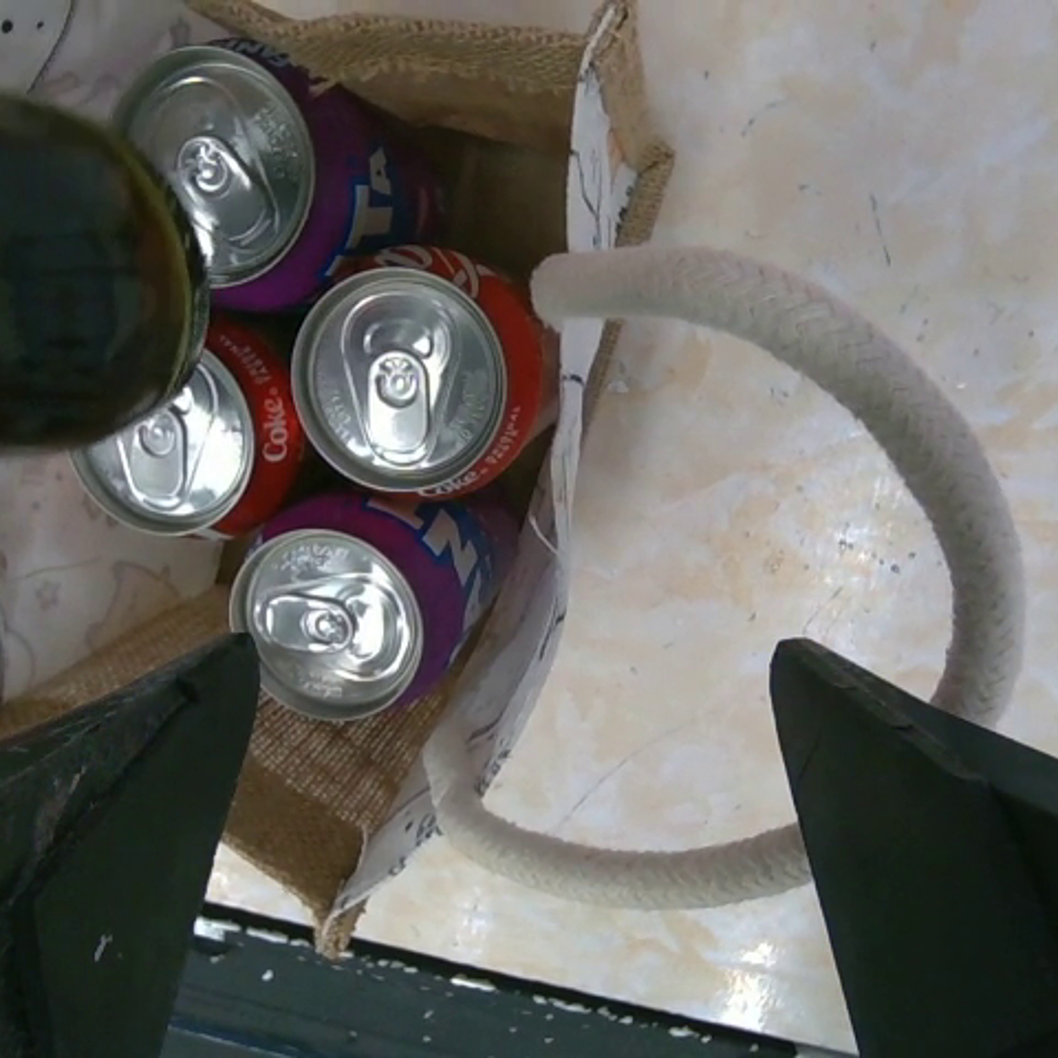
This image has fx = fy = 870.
Ignore everything else; how wide is the red can at (422, 358)?
[a] 16 cm
[b] 4 cm
[c] 6 cm
[d] 10 cm
c

How far back from the lens is the tan bag at (490, 93)?
[a] 3 cm
[b] 20 cm
[c] 11 cm
[d] 6 cm
b

How far does the camera sit from the red can at (422, 358)?
[a] 21 cm
[b] 31 cm
[c] 14 cm
a

